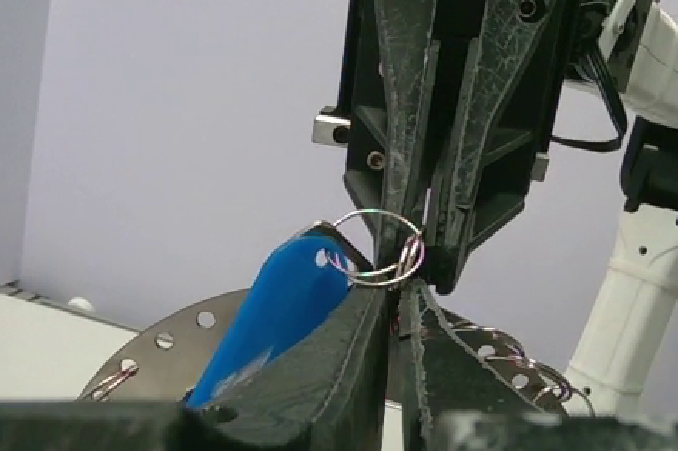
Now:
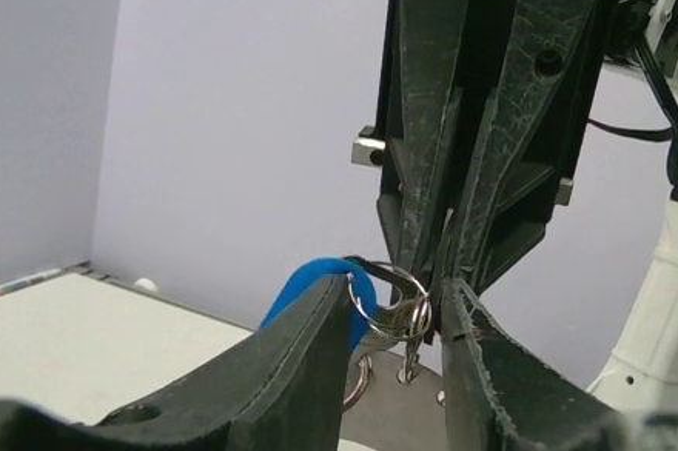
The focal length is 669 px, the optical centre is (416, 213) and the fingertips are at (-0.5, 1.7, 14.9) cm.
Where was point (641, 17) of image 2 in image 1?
[595, 26]
